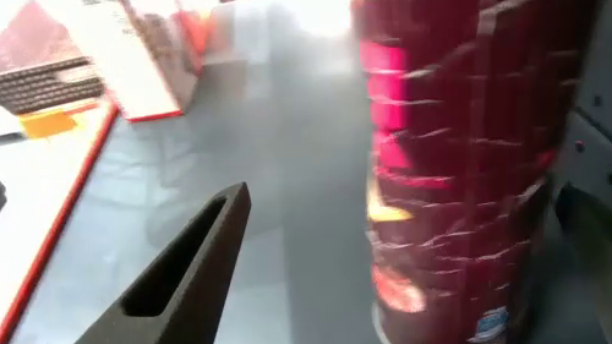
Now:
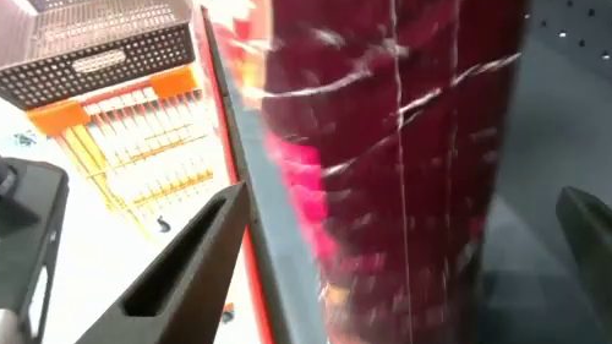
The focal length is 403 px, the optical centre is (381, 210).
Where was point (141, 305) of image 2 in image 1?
on the gripper
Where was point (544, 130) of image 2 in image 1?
hidden
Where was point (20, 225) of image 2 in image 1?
out of view
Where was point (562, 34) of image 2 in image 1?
hidden
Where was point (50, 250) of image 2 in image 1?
out of view
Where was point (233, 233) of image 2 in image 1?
on the gripper
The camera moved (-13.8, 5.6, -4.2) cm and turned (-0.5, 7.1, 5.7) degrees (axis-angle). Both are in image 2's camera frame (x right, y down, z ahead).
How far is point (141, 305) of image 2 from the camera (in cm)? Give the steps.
Same point in image 1: it moves with the camera, so can't triangulate
Estimated depth ≈ 8.0 cm
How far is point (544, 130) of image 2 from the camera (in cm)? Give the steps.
Same point in image 1: hidden, so can't triangulate
Estimated depth ≈ 28.8 cm
